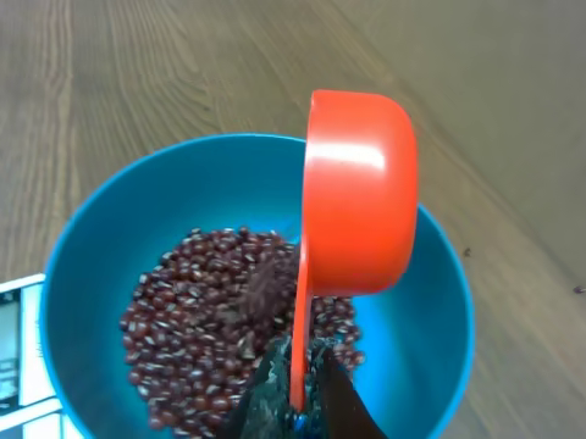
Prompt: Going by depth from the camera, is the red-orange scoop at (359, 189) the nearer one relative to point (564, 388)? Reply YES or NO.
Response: YES

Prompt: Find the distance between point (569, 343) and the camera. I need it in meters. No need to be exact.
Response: Depth: 0.28 meters.

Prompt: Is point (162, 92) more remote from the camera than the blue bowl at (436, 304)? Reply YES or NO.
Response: YES

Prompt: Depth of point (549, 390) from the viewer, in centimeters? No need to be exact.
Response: Somewhere near 26 centimeters.

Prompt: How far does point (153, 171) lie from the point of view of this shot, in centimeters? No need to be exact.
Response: It's about 19 centimeters away.

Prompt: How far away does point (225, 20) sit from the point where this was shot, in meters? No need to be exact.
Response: I'd say 0.53 meters.

